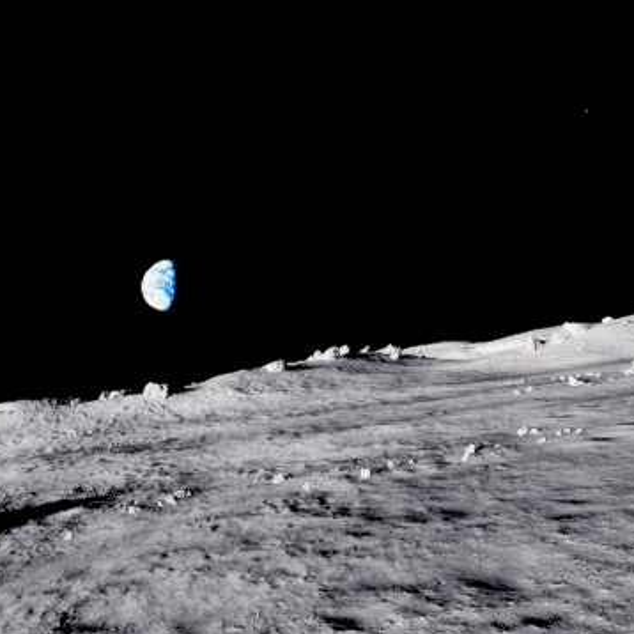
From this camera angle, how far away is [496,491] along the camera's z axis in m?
12.0

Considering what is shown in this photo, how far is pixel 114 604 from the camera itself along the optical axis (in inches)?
348

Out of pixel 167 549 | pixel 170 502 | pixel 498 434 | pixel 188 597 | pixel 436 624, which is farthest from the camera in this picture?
pixel 498 434

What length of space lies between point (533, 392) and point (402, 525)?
3159 cm

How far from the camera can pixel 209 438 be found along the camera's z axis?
45.2 m

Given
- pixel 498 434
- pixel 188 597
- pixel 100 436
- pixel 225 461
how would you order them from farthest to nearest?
pixel 100 436 → pixel 225 461 → pixel 498 434 → pixel 188 597

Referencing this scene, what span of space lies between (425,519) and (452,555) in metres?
2.47

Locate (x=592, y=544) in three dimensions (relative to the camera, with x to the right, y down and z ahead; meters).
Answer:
(3.99, 3.32, 7.58)

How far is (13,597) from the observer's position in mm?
10575

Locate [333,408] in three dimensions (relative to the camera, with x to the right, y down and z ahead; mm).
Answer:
(1768, 9640, 56458)

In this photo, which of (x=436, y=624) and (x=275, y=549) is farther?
(x=275, y=549)

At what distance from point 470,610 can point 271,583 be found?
350 cm

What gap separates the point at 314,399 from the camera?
7090cm

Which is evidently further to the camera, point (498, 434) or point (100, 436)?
point (100, 436)

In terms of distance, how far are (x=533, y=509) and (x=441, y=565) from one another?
3.13 meters

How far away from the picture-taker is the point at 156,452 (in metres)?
40.3

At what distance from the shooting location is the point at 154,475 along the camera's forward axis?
2873 centimetres

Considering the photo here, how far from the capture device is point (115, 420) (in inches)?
2923

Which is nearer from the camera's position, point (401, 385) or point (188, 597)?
point (188, 597)

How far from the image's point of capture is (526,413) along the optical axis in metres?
27.5

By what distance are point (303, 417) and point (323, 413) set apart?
73.7 inches

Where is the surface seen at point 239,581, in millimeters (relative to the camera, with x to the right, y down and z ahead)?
(-1268, 4402, 8845)

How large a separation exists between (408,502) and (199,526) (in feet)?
18.4
